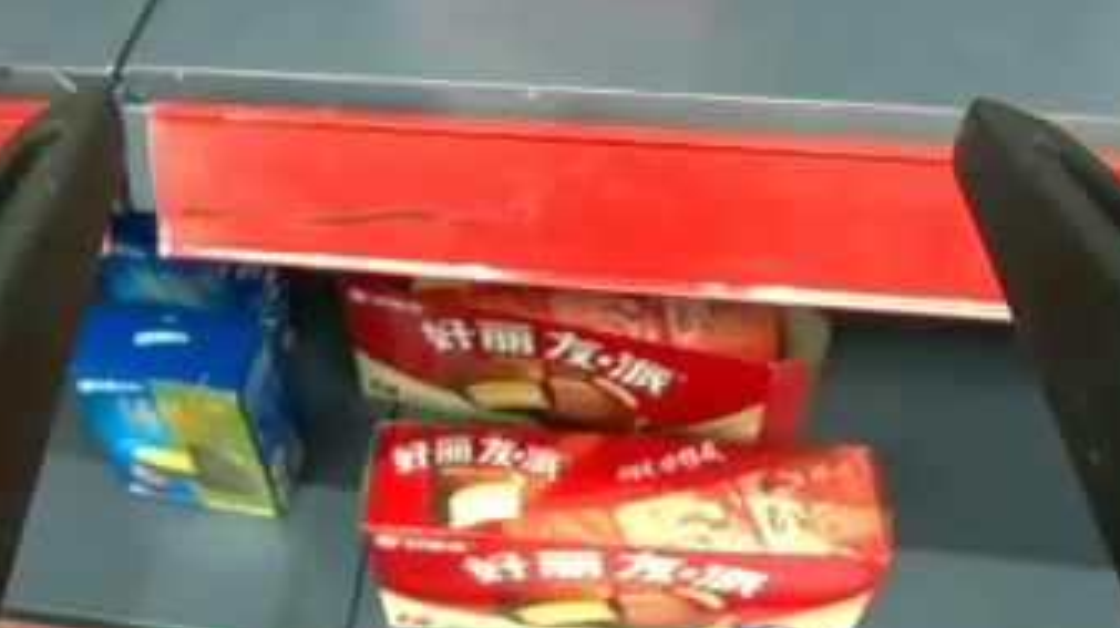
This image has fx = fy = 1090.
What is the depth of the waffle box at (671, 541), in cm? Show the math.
Actual size ≈ 24.5 cm
Opposite edges: (365, 525), (889, 553)
Apparent size = √((889 − 365)² + (553 − 525)²) = 525 px
Distance = focal length × actual size ÷ apparent size = 1090 × 24.5 ÷ 525 = 50.9 cm
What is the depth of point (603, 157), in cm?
25.7
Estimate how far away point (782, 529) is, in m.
0.506
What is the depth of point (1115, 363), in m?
0.093
